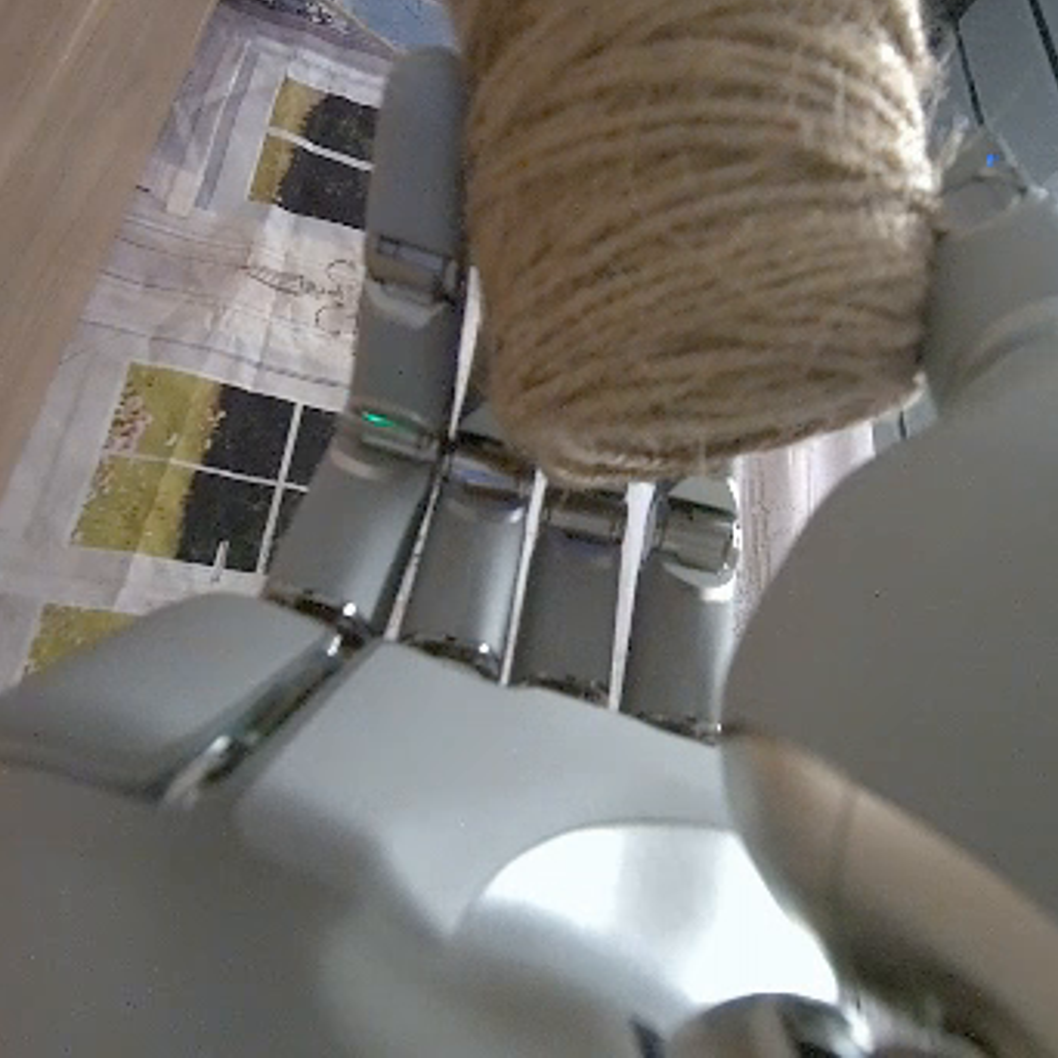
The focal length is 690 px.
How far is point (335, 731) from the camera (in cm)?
6.7
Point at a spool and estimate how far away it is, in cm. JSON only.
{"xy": [700, 174], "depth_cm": 7.6}
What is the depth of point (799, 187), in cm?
7.7
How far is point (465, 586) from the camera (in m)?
0.110
